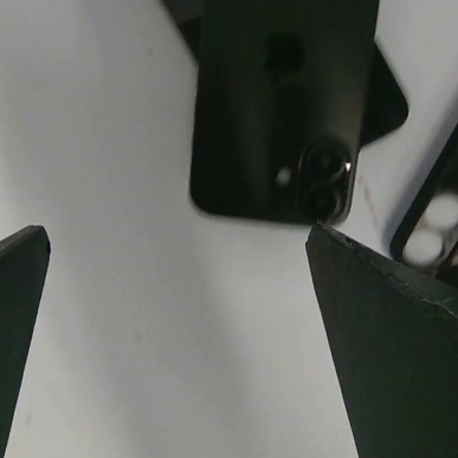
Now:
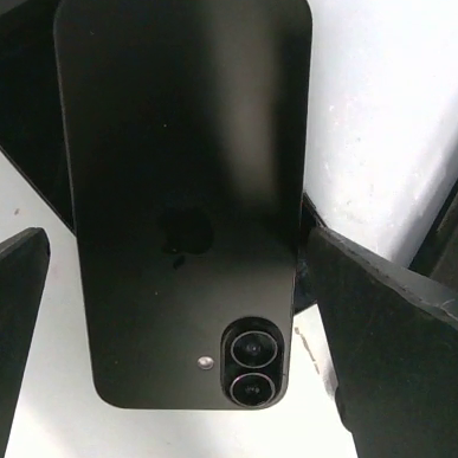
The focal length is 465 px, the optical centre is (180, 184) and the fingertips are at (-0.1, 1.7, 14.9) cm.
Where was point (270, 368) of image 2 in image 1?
[337, 183]
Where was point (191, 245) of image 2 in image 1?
[285, 66]
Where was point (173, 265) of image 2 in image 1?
[269, 82]
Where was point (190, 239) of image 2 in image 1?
[286, 58]
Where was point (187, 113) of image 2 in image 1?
out of view
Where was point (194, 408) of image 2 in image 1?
[269, 221]
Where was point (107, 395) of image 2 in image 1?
[198, 201]
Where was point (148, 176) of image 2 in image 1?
[262, 6]
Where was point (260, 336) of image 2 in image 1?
[332, 153]
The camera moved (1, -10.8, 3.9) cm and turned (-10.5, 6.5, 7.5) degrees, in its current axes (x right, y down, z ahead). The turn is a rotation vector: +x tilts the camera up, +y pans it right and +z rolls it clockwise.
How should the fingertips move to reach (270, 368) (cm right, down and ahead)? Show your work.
Same point in image 1: (337, 183)
Lens distortion: small
Corrected for the turn = (337, 183) rotated by (10.5, -6.5, -7.5) degrees = (276, 81)
Disparity in y = 81 − 368 = -287 px
Pixels from centre = 81 − 184 = -103 px
Depth = (focal length × move down − pixels from centre × move ahead) / disparity = (465 × (-10.8) − (-103) × 3.9) / (-287) = (-5022 − (-401.7)) / (-287) = -4620.3 / (-287) = 16.1 cm
Right of the camera = (x − centre x) × depth / focal length = (270 − 180) × 16.1 / 465 = 3.1 cm
Down from the camera = (y − centre y) × depth / focal length = (368 − 184) × 16.1 / 465 = 6.4 cm
From the fingertips = (right, down, depth) − fingertips = (3.1, 6.4, 16.1) − (-0.1, 1.7, 14.9) = (3.2, 4.7, 1.2) cm
Between the fingers? no
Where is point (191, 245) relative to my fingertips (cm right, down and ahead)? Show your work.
Same point in image 1: (285, 66)
Lens distortion: small
Corrected for the turn = (285, 66) rotated by (10.5, -6.5, -7.5) degrees = (213, -37)
Disparity in y = -37 − 245 = -282 px
Pixels from centre = -37 − 184 = -221 px
Depth = (focal length × move down − pixels from centre × move ahead) / disparity = (465 × (-10.8) − (-221) × 3.9) / (-282) = (-5022 − (-861.9)) / (-282) = -4160.1 / (-282) = 14.8 cm
Right of the camera = (x − centre x) × depth / focal length = (191 − 180) × 14.8 / 465 = 0.4 cm
Down from the camera = (y − centre y) × depth / focal length = (245 − 184) × 14.8 / 465 = 1.9 cm
From the fingertips = (right, down, depth) − fingertips = (0.4, 1.9, 14.8) − (-0.1, 1.7, 14.9) = (0.5, 0.2, -0.1) cm
Between the fingers? yes
